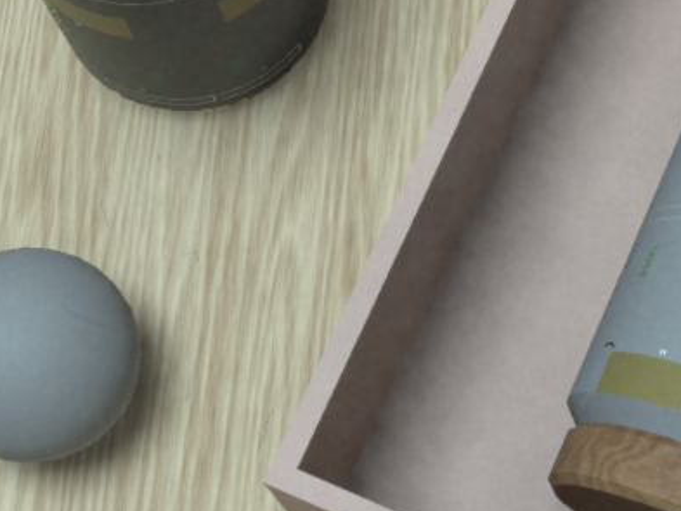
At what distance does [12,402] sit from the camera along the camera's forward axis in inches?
16.13

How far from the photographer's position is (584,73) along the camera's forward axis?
46.6cm

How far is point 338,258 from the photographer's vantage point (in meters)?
0.461

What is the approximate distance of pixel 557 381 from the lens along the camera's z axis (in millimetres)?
443

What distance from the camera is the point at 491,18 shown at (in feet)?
1.296

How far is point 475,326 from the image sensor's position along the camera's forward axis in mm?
449

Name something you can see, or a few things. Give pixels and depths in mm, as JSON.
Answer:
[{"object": "ball", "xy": [30, 354], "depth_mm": 408}]

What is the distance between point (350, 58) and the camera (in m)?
0.477

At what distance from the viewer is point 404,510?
0.437 m
